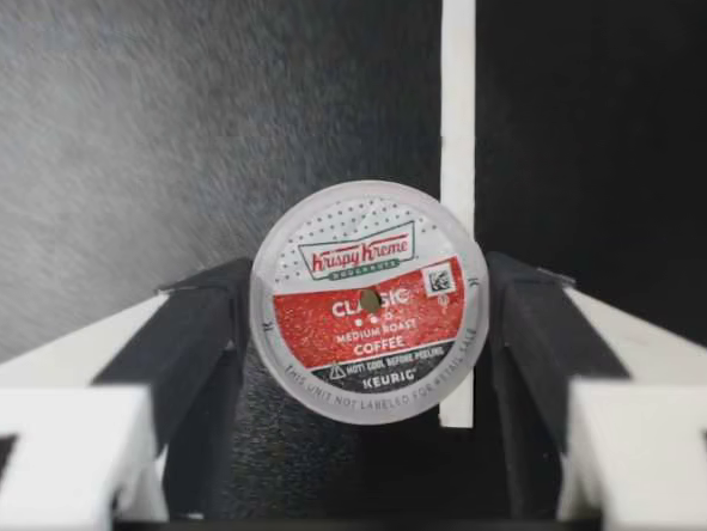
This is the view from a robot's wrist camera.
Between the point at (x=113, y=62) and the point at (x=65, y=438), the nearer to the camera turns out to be the point at (x=65, y=438).
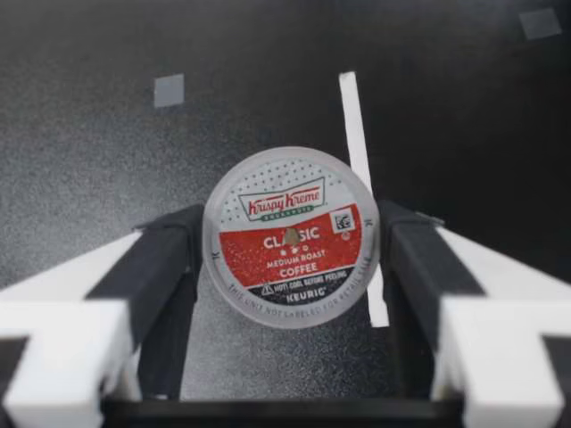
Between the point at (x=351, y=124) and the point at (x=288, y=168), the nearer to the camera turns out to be the point at (x=288, y=168).
